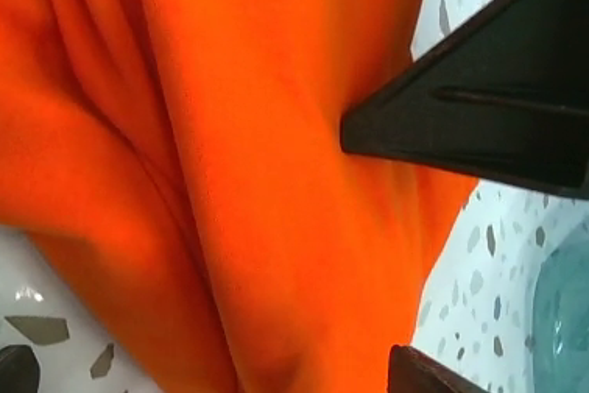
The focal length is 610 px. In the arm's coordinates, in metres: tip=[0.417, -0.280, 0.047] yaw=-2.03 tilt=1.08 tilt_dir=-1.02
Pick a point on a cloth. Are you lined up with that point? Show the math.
Cloth: pixel (126, 61)
Where the gripper would land, going straight down: (175, 352)
Offset right in the picture ≈ -0.026 m
Offset up in the picture ≈ 0.066 m
Picture right, in the arm's axes = (cos(yaw), sin(yaw)) = (cos(-2.03), sin(-2.03)) = (-0.443, -0.896)
Picture up, in the arm's axes = (-sin(yaw), cos(yaw)) = (0.896, -0.443)
Move = offset right × picture right + offset up × picture up = -0.026 × (-0.443, -0.896) + 0.066 × (0.896, -0.443) = (0.071, -0.006) m
Goal = tip + move = (0.417, -0.280) + (0.071, -0.006) = (0.488, -0.286) m
Length of the move = √(0.071² + (-0.006)²) = 0.071 m
Lined up (within 0.02 m)? 0.071 ≥ 0.02, so no
